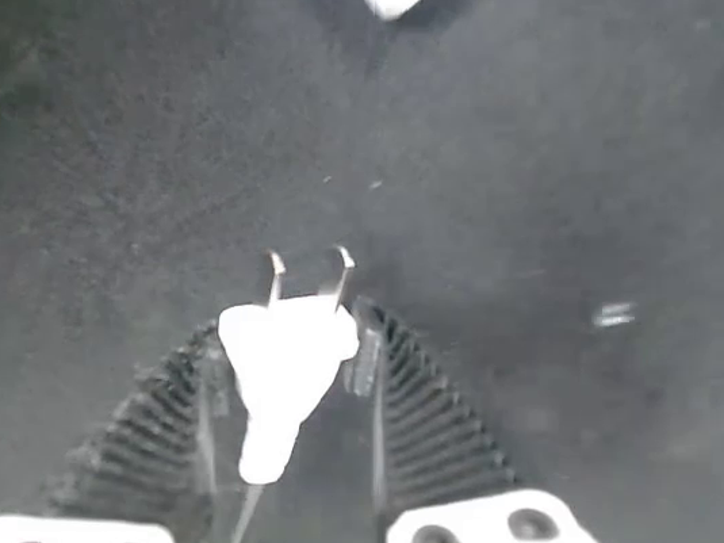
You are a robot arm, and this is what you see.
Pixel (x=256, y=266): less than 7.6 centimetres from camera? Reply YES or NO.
NO
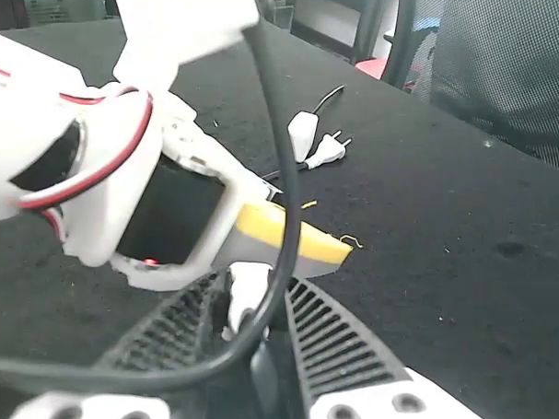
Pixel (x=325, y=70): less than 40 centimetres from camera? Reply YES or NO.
NO
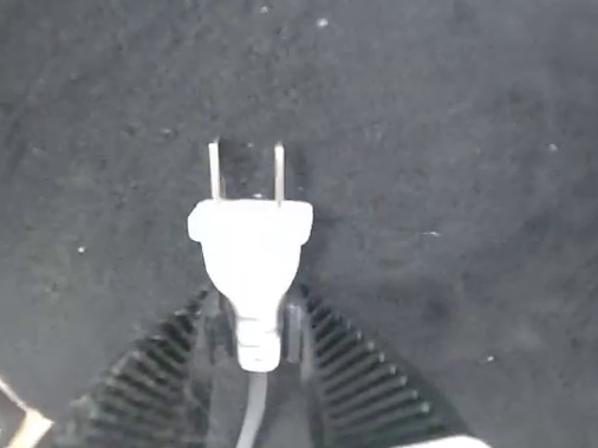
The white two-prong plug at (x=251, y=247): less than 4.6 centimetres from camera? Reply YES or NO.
NO
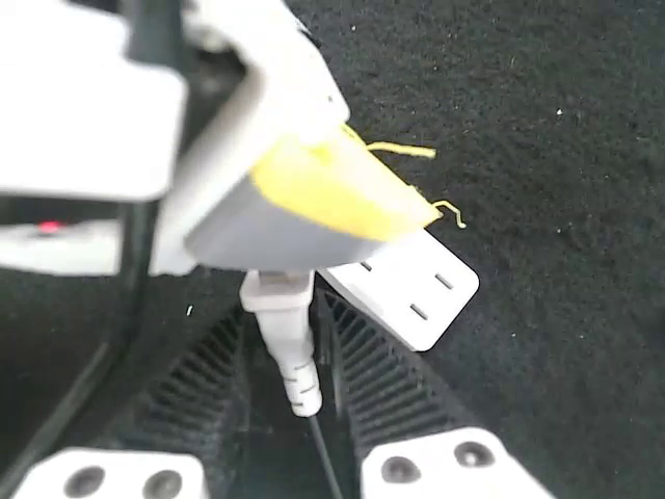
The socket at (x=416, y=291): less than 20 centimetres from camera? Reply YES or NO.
YES
